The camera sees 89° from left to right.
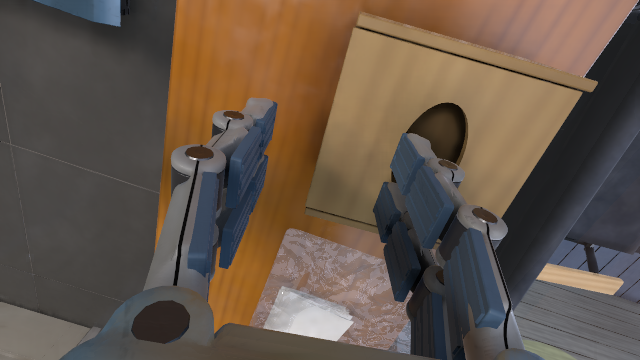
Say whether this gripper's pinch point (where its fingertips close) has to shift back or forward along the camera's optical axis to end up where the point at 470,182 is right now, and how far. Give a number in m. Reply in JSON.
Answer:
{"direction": "forward", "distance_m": 0.042}

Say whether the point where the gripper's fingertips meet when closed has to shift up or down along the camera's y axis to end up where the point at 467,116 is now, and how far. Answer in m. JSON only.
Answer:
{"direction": "up", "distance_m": 0.033}

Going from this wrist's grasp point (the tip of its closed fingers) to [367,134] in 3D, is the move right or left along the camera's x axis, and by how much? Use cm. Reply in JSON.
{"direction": "right", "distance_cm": 2.3}

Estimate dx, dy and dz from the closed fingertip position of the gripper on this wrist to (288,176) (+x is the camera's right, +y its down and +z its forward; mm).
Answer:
(-32, -3, 136)

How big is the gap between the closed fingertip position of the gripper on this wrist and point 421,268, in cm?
5.5

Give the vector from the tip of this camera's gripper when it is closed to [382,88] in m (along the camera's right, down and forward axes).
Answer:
(0.029, -0.048, 0.022)

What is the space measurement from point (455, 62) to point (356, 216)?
10.5 centimetres

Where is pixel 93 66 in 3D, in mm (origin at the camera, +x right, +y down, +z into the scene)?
(-816, -409, 1169)

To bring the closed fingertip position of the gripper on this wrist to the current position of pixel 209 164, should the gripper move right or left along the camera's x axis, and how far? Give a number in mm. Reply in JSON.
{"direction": "left", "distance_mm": 35}

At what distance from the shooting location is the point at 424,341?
0.318ft

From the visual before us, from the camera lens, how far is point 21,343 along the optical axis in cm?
175.1

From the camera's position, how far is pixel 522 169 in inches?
7.22

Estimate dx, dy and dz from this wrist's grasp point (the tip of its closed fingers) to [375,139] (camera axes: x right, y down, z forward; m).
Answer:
(0.027, -0.022, 0.036)

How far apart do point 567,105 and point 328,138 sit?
0.124 m

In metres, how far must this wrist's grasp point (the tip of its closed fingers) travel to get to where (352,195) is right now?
0.058

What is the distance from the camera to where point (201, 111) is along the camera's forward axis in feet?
0.868

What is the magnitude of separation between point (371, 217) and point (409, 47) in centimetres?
10.3

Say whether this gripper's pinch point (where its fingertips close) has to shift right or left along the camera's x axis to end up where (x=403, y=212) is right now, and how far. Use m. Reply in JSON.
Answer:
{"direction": "right", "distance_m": 0.034}

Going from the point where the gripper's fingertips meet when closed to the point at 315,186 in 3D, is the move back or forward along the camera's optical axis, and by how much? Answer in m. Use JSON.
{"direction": "forward", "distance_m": 0.054}

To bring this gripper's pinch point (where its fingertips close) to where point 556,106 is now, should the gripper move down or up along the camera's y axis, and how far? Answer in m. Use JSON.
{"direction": "up", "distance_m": 0.037}
